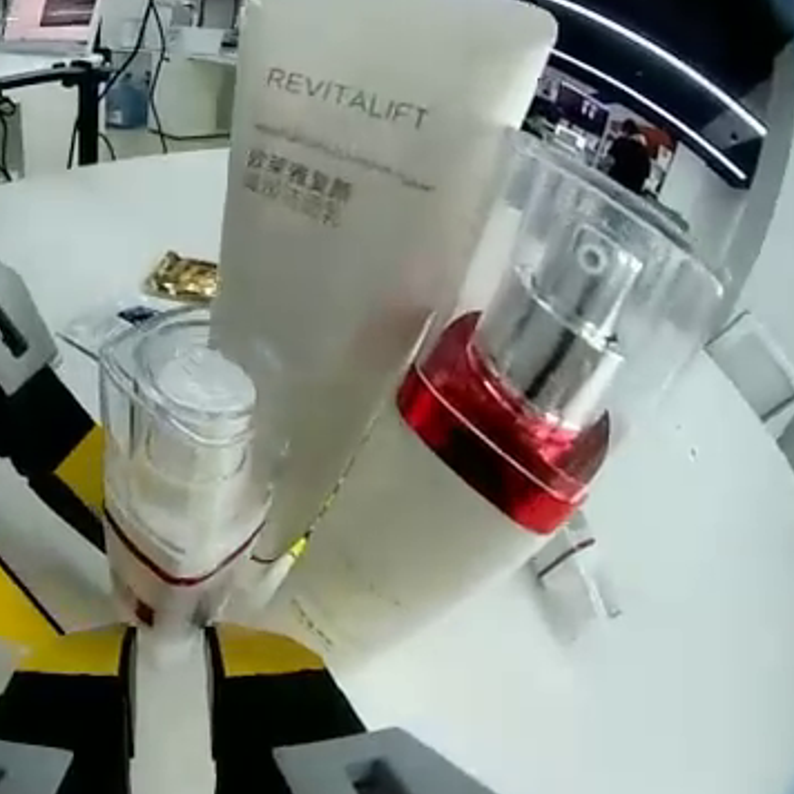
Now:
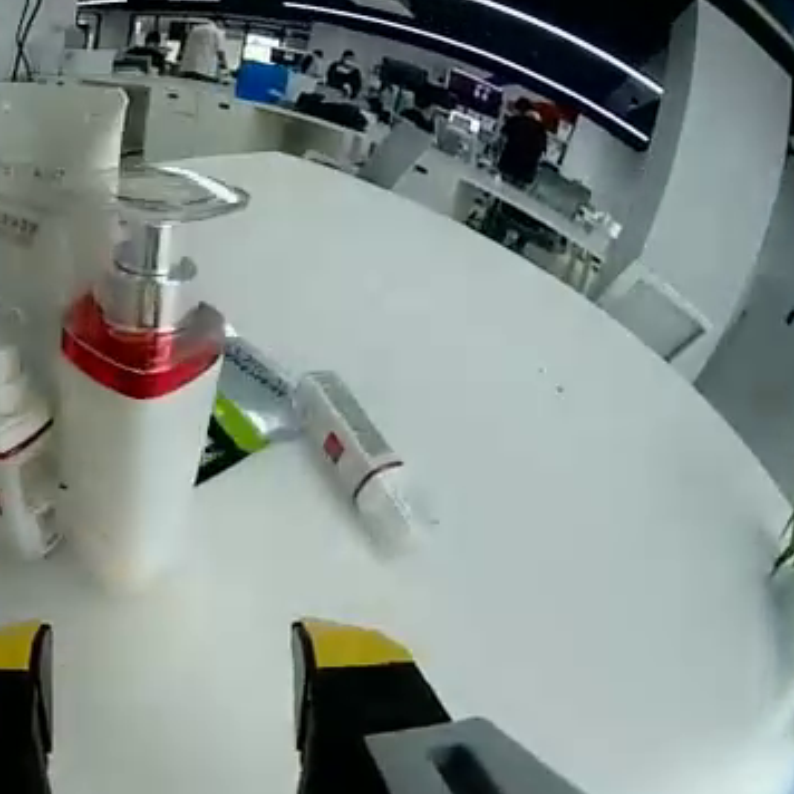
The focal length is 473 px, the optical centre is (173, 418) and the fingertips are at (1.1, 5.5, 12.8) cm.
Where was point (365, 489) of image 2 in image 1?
[559, 566]
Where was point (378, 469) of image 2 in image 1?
[576, 547]
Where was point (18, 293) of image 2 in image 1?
[283, 295]
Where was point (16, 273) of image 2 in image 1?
[289, 257]
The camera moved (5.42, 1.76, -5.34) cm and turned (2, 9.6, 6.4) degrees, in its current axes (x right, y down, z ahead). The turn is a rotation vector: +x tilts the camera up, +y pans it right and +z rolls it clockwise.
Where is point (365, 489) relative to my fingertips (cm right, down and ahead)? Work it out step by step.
Same point in image 1: (559, 566)
Lens distortion: too large to triangulate
Depth by eye ≈ 23.7 cm
Right of the camera ≈ 10.3 cm
Down from the camera ≈ 3.8 cm
Offset = (right, down, depth) - fingertips = (10.3, 3.8, 23.7) - (1.1, 5.5, 12.8) = (9.2, -1.7, 10.9) cm
Between the fingers? no
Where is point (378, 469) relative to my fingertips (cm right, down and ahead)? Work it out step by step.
Same point in image 1: (576, 547)
Lens distortion: too large to triangulate
Depth by eye ≈ 23.2 cm
Right of the camera ≈ 10.8 cm
Down from the camera ≈ 2.7 cm
Offset = (right, down, depth) - fingertips = (10.8, 2.7, 23.2) - (1.1, 5.5, 12.8) = (9.7, -2.8, 10.4) cm
Between the fingers? no
